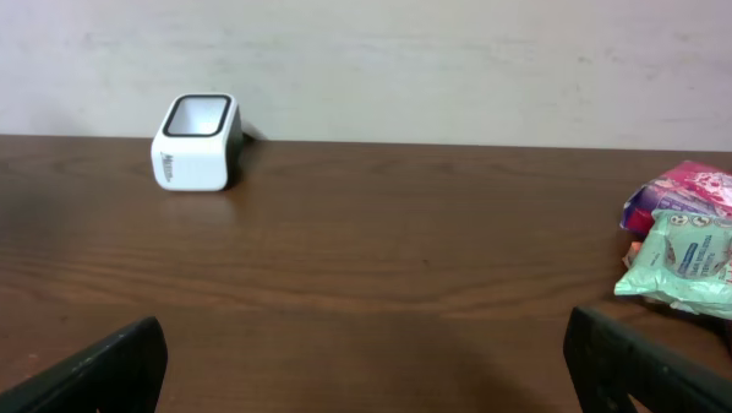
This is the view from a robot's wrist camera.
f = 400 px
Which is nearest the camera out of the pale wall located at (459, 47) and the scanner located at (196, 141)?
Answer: Going with the scanner.
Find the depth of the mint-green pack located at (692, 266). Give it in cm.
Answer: Maybe 31.0cm.
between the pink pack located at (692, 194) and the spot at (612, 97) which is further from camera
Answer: I think the spot at (612, 97).
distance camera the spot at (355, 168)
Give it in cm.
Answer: About 55.0cm from the camera.
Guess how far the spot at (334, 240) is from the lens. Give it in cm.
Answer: Depth: 40.8cm.
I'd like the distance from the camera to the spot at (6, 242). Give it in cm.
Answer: About 39.5cm from the camera.
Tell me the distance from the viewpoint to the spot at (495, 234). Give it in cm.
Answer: I'd say 42.1cm.
